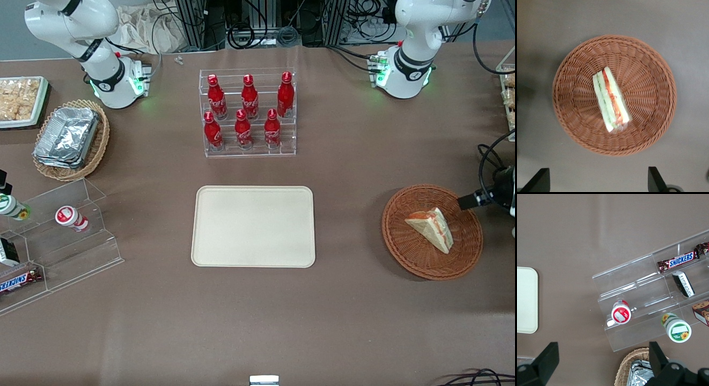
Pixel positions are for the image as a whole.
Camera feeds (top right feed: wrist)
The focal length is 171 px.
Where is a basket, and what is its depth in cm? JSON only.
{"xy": [648, 126], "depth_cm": 44.9}
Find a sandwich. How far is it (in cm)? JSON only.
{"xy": [612, 100], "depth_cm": 36.3}
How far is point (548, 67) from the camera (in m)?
0.438
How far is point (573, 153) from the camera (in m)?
0.502
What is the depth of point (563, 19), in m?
0.407
